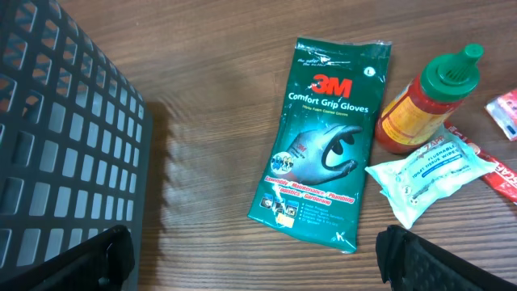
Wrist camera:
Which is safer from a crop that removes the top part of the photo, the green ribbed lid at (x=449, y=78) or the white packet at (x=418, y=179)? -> The white packet
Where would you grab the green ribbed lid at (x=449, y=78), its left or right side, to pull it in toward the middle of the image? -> Left
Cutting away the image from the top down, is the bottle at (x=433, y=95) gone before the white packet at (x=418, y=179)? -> Yes
